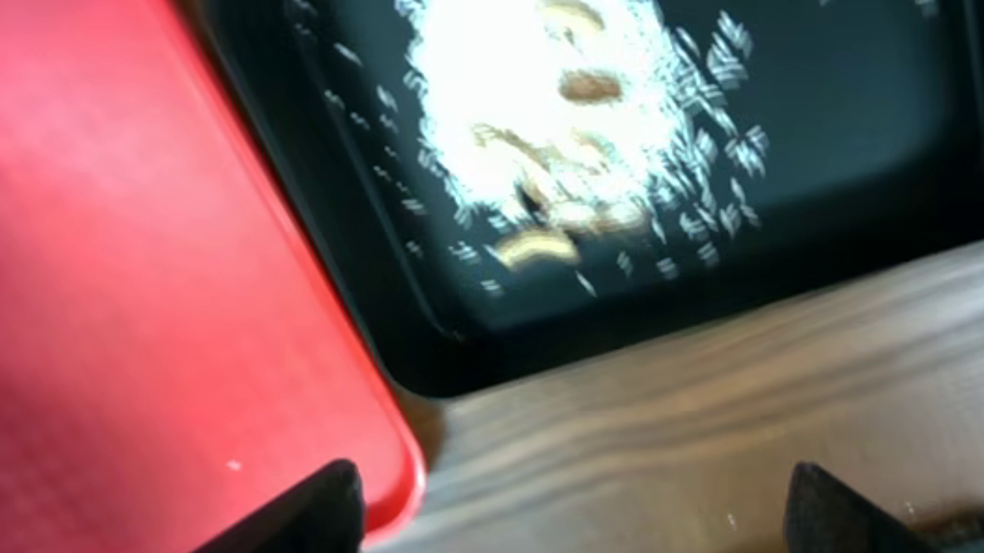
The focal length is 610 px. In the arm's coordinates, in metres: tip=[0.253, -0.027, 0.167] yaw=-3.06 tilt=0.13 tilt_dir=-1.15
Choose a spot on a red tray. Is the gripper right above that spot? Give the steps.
Red tray: pixel (182, 383)
Going straight down, the gripper lands at: (592, 227)
Error right in the picture ≈ -0.203 m
Error up in the picture ≈ -0.086 m
Picture right, in the arm's axes = (cos(yaw), sin(yaw)) = (cos(-3.06), sin(-3.06)) = (-0.997, -0.082)
Picture up, in the arm's axes = (-sin(yaw), cos(yaw)) = (0.082, -0.997)
Move = error right × picture right + error up × picture up = -0.203 × (-0.997, -0.082) + (-0.086) × (0.082, -0.997) = (0.195, 0.102) m
Target = tip + move = (0.253, -0.027) + (0.195, 0.102) = (0.448, 0.075) m
Distance to move = √(0.195² + 0.102²) = 0.220 m
Lined up (within 0.02 m)? 0.220 ≥ 0.02, so no
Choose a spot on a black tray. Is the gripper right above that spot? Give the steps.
Black tray: pixel (917, 103)
Going straight down, the gripper lands at: (592, 227)
Error right in the picture ≈ 0.126 m
Error up in the picture ≈ 0.053 m
Picture right, in the arm's axes = (cos(yaw), sin(yaw)) = (cos(-3.06), sin(-3.06)) = (-0.997, -0.082)
Picture up, in the arm's axes = (-sin(yaw), cos(yaw)) = (0.082, -0.997)
Move = error right × picture right + error up × picture up = 0.126 × (-0.997, -0.082) + 0.053 × (0.082, -0.997) = (-0.121, -0.063) m
Target = tip + move = (0.253, -0.027) + (-0.121, -0.063) = (0.132, -0.090) m
Distance to move = √((-0.121)² + (-0.063)²) = 0.136 m
Lined up (within 0.02 m)? 0.136 ≥ 0.02, so no
